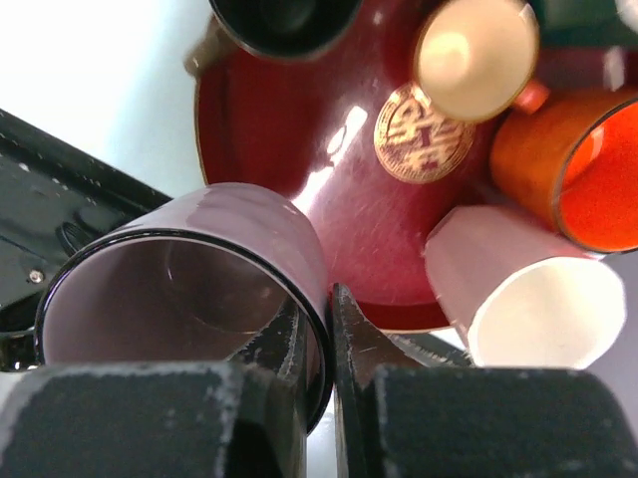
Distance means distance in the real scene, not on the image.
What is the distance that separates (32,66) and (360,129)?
21.4cm

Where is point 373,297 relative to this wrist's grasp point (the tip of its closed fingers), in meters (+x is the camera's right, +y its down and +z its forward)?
(0.042, 0.029, 0.174)

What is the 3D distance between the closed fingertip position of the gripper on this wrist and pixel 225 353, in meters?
0.05

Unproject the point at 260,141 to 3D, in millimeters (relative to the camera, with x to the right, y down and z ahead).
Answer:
(-43, -69, 267)

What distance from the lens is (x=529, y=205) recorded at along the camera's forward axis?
23.2 centimetres

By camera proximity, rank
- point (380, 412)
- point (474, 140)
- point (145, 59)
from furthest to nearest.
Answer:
point (474, 140) → point (145, 59) → point (380, 412)

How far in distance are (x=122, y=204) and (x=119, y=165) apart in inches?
1.11

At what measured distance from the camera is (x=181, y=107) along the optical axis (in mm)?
260

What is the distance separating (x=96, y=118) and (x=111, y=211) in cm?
6.5

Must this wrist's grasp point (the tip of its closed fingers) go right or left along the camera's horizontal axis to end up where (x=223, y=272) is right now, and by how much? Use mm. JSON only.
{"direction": "left", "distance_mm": 41}

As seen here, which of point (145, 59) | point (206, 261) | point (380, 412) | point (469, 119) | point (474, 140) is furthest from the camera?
point (474, 140)

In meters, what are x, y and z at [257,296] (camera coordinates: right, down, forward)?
(-0.029, 0.024, 0.170)

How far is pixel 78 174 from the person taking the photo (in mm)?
275

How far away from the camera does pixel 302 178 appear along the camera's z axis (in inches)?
11.01

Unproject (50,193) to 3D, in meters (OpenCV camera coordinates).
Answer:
(-0.196, -0.035, 0.276)

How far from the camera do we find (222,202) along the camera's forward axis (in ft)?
0.41

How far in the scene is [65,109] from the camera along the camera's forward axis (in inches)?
10.09

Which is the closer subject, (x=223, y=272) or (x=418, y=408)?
(x=418, y=408)

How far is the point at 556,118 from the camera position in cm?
21.4

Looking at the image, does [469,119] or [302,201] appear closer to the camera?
[469,119]

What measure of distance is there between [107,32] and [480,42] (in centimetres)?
22.3

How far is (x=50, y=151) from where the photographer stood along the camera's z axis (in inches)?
10.52

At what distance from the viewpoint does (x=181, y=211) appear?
11.3 centimetres

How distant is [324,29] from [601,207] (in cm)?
21.3

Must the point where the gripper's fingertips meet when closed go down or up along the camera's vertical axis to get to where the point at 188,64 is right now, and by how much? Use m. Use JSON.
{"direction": "up", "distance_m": 0.100}

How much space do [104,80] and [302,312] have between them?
23.4cm

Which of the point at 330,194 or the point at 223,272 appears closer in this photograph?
the point at 223,272
